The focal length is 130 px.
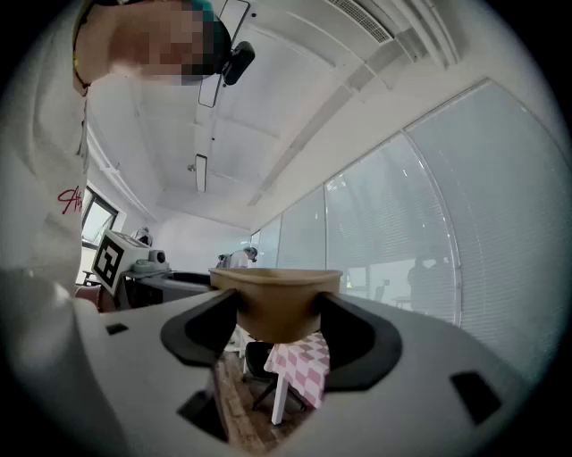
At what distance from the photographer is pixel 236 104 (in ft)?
5.08

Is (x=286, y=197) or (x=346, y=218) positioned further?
(x=286, y=197)

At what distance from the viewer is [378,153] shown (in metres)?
1.02

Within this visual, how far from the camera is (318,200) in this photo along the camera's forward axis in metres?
1.68

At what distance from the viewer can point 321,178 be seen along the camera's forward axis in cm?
171.4

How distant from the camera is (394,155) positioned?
0.87 meters

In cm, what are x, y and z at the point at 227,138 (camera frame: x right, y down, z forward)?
(-97.5, -162.7, 212.2)

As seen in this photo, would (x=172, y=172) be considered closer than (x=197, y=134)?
No

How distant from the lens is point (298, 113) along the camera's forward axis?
5.467ft

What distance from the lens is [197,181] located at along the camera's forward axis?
2.42 metres

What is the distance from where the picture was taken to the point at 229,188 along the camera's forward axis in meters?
3.55

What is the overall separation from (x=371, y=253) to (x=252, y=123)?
243.7 centimetres

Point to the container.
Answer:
(274, 299)

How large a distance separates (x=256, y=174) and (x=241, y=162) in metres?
0.48

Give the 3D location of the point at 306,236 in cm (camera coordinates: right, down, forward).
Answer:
(33.2, 12.7, 174.7)

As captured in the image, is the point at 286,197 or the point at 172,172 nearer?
the point at 286,197

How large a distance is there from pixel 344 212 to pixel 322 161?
933mm

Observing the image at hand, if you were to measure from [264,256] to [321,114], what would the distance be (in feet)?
9.28
